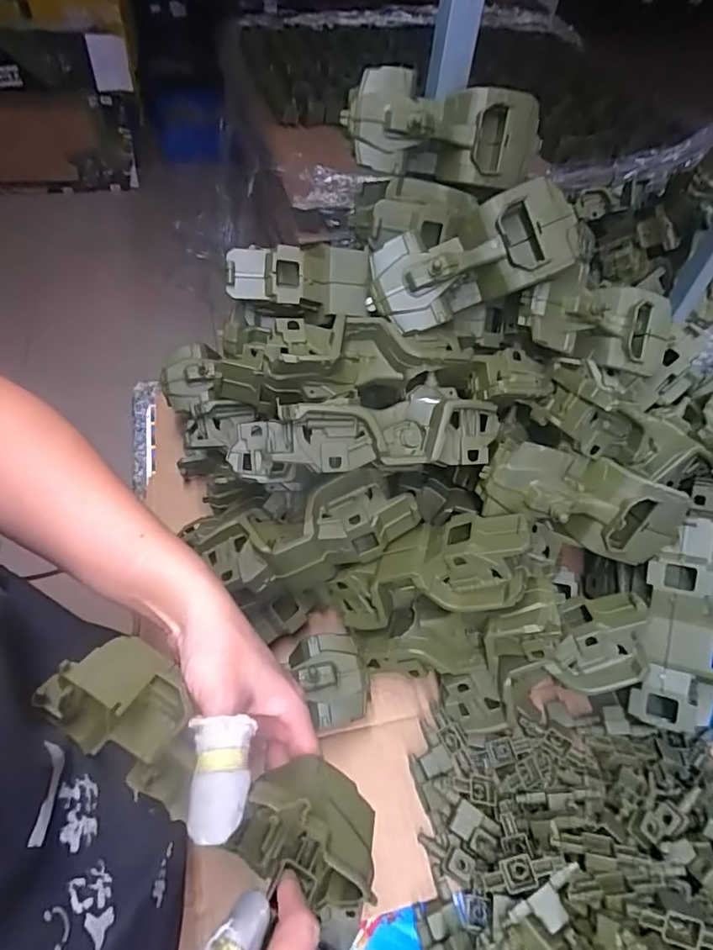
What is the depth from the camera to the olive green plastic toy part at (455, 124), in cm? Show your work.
Opposite edges: (341, 112), (539, 152)
Real span parallel to the image plane ≈ 18.6 cm
Apparent span = sqrt((539 - 341)^2 + (152 - 112)^2) = 202 px
Focal length ≈ 530 px
Depth = focal length * real span / apparent span = 530 * 18.6 / 202 = 48.8 cm
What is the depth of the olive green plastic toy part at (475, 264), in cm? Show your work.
Opposite edges: (372, 300), (574, 215)
Real span parallel to the image plane ≈ 18.9 cm
Apparent span = sqrt((574 - 372)^2 + (300 - 215)^2) = 219 px
Depth = focal length * real span / apparent span = 530 * 18.9 / 219 = 45.7 cm
